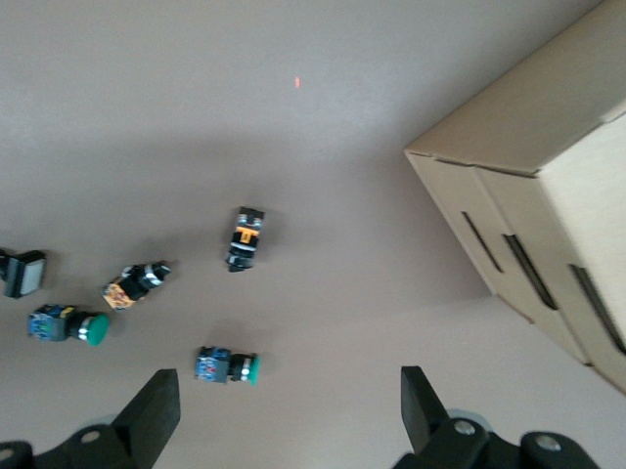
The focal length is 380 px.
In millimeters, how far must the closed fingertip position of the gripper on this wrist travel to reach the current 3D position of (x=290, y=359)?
369

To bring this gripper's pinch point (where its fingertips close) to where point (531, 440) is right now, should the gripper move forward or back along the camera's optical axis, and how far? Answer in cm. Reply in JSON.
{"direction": "back", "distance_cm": 6.7}

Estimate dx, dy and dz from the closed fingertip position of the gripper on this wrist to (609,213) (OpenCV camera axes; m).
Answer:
(0.185, -0.073, 0.058)

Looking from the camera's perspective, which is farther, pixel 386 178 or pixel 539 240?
pixel 386 178

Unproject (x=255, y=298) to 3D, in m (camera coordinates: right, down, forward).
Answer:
(-0.077, 0.080, 0.487)

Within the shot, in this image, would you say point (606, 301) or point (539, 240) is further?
point (539, 240)

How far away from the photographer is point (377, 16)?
411 millimetres

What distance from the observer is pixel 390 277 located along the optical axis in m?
0.496

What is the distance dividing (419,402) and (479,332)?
46.4cm

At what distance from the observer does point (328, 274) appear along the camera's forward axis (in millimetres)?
487

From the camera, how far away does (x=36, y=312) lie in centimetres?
44.4

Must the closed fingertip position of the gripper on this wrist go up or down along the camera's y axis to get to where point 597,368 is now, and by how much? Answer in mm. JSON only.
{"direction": "down", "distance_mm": 61}

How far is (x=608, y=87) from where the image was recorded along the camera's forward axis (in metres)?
0.237

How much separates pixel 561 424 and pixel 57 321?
73.4 cm

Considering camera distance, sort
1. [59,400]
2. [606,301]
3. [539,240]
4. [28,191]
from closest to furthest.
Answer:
[606,301] < [539,240] < [28,191] < [59,400]

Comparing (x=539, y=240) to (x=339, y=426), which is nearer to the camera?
(x=539, y=240)

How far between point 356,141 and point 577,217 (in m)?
0.268

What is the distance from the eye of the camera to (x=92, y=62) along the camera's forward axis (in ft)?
1.308

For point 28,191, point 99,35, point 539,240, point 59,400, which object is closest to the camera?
point 539,240

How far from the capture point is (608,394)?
58.2cm

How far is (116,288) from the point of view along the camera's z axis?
1.444 ft

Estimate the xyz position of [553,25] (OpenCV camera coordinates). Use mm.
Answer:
(272, -241, 429)

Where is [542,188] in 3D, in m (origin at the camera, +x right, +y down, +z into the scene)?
(0.132, -0.028, 0.218)

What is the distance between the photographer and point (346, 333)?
51.3 cm

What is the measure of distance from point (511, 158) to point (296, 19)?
28.5 cm

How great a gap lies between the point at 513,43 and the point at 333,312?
0.388 meters

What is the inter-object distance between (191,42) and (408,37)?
0.238 metres
